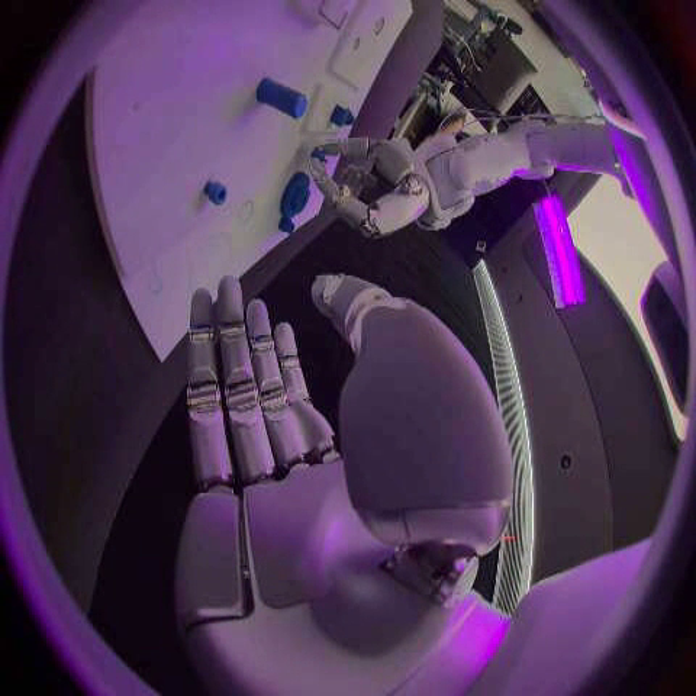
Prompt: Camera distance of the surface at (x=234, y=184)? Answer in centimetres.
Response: 14.1 cm

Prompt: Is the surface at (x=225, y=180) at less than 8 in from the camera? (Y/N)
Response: Y

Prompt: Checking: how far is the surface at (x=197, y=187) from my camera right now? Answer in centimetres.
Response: 10.6 cm

